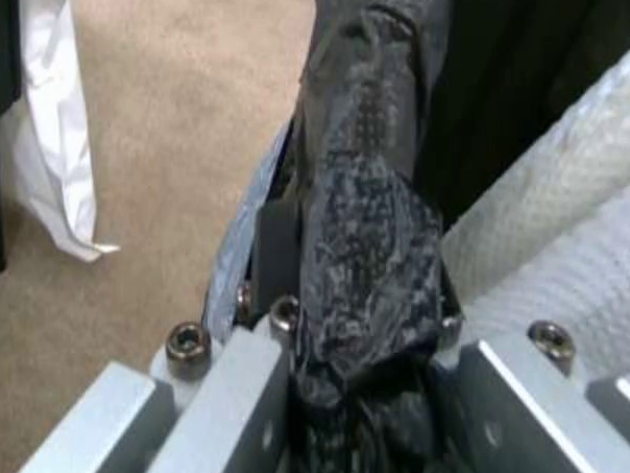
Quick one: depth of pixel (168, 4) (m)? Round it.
1.26
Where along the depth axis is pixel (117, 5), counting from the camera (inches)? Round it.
46
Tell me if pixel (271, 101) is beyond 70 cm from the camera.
yes
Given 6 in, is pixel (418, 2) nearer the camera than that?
yes
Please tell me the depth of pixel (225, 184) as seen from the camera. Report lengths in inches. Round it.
36
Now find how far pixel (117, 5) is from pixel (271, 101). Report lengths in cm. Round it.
43
